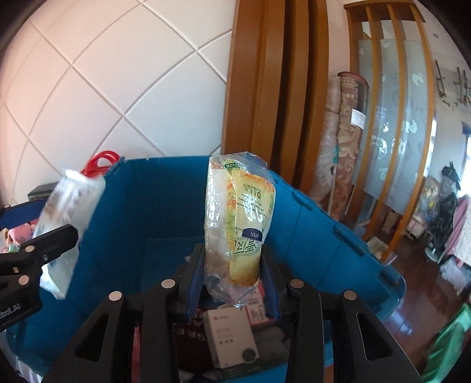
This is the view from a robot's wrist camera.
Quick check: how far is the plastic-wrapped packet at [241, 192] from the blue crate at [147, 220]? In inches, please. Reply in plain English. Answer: Measured point to point, the plastic-wrapped packet at [241, 192] and the blue crate at [147, 220] are 21.5 inches apart.
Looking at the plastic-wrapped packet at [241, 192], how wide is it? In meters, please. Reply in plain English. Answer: Measured across, the plastic-wrapped packet at [241, 192] comes to 0.040 meters.
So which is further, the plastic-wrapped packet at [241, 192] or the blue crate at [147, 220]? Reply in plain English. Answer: Of the plastic-wrapped packet at [241, 192] and the blue crate at [147, 220], the more remote from the camera is the blue crate.
